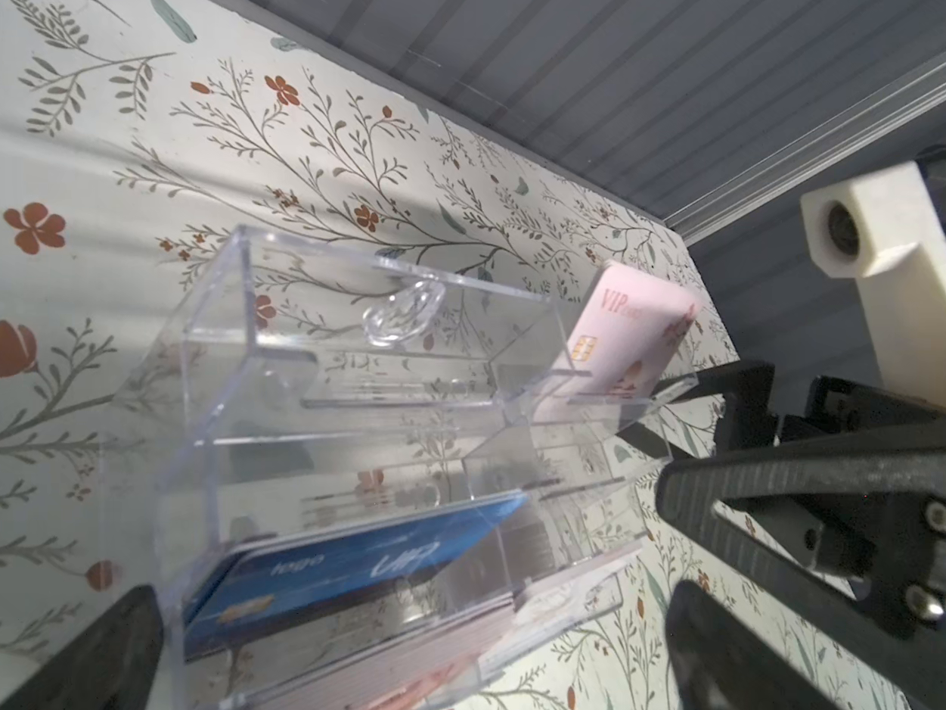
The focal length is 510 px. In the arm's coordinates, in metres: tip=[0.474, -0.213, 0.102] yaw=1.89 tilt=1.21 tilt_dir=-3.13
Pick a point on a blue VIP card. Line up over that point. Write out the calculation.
Blue VIP card: at (267, 586)
Going straight down, the gripper lands at: (222, 658)
Error right in the image ≈ -0.018 m, after correcting for the viewing angle (in raw pixels, the point is right of the landing spot)
Error up in the image ≈ 0.007 m
Image right, in the arm's axes = (cos(yaw), sin(yaw)) = (cos(1.89), sin(1.89)) = (-0.314, 0.949)
Image up, in the arm's axes = (-sin(yaw), cos(yaw)) = (-0.949, -0.314)
Move = error right × image right + error up × image up = -0.018 × (-0.314, 0.949) + 0.007 × (-0.949, -0.314) = (-0.001, -0.019) m
New position = tip + move = (0.474, -0.213) + (-0.001, -0.019) = (0.473, -0.232) m
Distance to move = √((-0.001)² + (-0.019)²) = 0.019 m
Lined up to begin with (within 0.02 m)? 0.019 < 0.02, so yes
